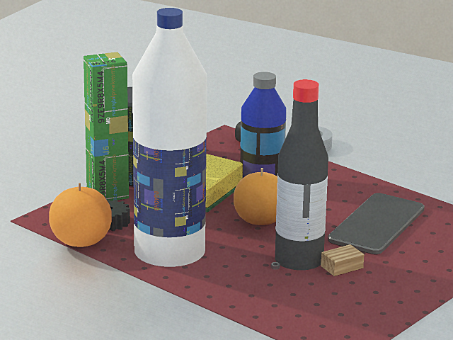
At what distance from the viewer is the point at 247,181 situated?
1.963m

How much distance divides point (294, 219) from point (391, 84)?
646mm

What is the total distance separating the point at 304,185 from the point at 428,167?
0.381 m

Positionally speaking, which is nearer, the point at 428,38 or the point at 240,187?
the point at 240,187

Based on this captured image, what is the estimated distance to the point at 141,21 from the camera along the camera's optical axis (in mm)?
2693

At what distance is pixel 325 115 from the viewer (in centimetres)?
232.5

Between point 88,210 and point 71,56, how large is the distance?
69.4 cm

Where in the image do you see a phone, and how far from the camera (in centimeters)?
(376, 223), 197.8 centimeters

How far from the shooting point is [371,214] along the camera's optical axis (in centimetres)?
200.0

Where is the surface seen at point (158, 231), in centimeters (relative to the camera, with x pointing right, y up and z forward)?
(-8.2, -7.5, 186.4)

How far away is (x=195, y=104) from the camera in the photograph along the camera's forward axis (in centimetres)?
180.6

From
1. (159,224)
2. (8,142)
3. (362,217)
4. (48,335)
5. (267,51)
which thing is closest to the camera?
(48,335)

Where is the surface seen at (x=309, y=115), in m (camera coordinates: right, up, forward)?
(0.097, 0.064, 1.810)

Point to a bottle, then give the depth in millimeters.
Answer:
[169,147], 1815 millimeters

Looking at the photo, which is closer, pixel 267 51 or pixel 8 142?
pixel 8 142

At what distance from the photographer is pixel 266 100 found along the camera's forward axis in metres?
2.038

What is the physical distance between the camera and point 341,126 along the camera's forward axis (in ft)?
7.503

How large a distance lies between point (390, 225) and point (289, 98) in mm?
460

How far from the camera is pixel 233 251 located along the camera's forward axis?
6.304 feet
